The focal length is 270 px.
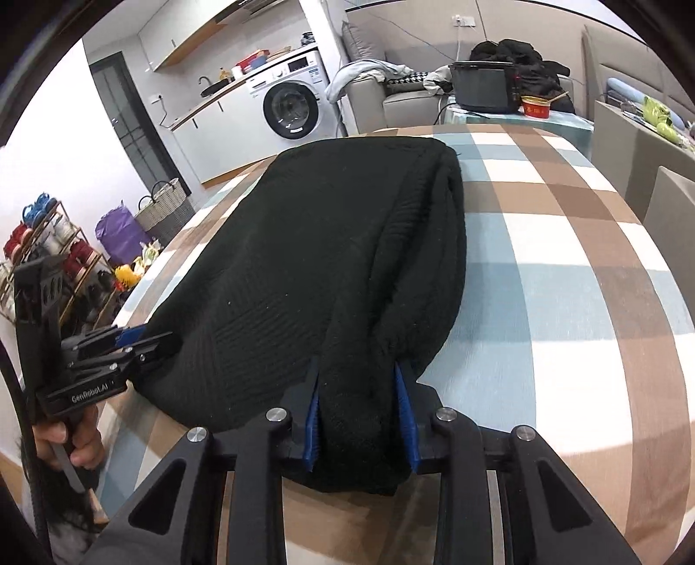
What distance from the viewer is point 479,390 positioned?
11.8 cm

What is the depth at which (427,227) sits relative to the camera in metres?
0.162

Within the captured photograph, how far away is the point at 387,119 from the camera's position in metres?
1.417

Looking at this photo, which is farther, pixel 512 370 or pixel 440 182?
pixel 440 182

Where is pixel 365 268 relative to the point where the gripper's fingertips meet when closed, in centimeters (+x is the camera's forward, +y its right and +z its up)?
(1.0, 0.2, 5.3)

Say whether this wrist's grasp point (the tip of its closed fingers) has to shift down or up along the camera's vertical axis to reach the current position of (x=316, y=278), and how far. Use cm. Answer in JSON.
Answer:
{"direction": "up", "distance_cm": 5.1}

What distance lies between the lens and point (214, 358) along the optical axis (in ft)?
0.483

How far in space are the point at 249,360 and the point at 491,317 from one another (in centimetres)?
14.1

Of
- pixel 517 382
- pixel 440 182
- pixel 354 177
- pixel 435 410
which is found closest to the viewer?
pixel 435 410

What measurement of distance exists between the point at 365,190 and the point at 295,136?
6.917 feet

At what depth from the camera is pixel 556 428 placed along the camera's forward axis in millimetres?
92

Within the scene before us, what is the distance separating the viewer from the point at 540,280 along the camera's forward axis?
0.149 metres

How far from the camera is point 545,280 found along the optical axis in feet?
0.483

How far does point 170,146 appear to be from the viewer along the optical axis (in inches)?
81.08

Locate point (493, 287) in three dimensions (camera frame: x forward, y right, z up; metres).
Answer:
(0.158, 0.086, 0.009)

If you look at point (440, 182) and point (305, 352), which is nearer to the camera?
point (305, 352)

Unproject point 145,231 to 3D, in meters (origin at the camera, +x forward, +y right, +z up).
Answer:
(1.287, -1.385, 0.450)

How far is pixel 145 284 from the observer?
32.2 centimetres

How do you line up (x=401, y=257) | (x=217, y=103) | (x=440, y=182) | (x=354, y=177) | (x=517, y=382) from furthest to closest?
(x=217, y=103) > (x=354, y=177) > (x=440, y=182) > (x=401, y=257) > (x=517, y=382)

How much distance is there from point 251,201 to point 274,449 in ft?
0.934

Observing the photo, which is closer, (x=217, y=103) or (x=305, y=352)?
(x=305, y=352)

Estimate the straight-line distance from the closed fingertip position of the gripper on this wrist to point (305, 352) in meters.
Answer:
0.032

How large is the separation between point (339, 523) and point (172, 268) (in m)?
0.374

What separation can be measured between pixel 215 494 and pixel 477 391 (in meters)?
0.119

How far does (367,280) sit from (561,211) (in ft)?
0.651

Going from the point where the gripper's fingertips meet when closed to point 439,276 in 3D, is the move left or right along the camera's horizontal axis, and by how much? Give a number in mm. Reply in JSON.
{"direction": "right", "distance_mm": 41}

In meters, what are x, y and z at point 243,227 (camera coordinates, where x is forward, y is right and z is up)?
(0.243, -0.116, 0.074)
